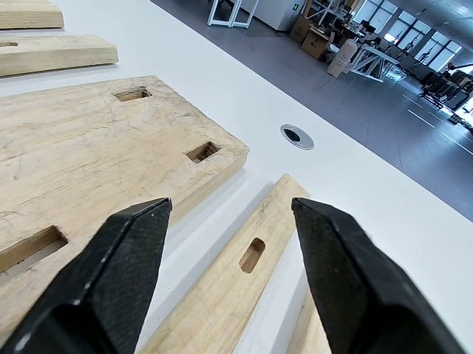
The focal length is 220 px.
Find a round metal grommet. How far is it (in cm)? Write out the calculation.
Position in the image: (294, 134)
Edge pixels: (281, 125), (312, 148)
Span in the image = sqrt((312 - 281)**2 + (148 - 125)**2) = 39 px
Actual span ~ 5.8 cm
Depth = focal length * actual span / span in the image = 220 * 5.8 / 39 = 32.7 cm
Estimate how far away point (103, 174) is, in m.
0.14
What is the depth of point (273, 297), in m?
0.16
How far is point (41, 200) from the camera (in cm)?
11.8
